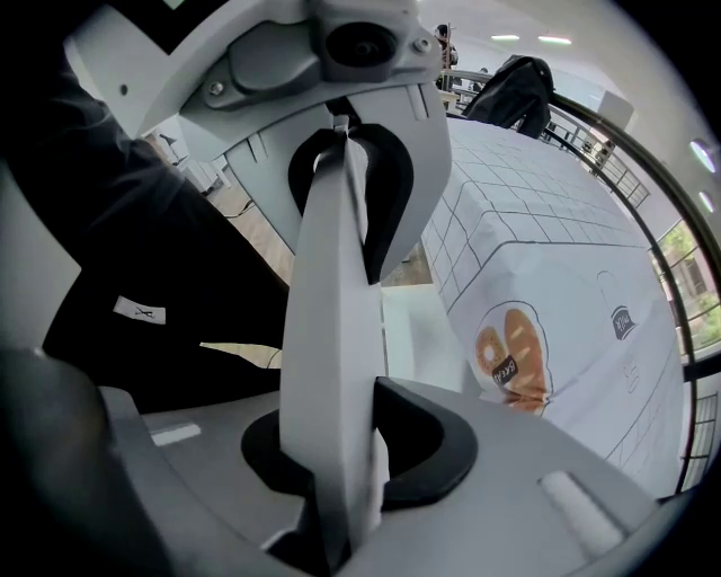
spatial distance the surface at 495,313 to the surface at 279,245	147.3 cm
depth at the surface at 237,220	160.1 cm
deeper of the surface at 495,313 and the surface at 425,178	the surface at 495,313
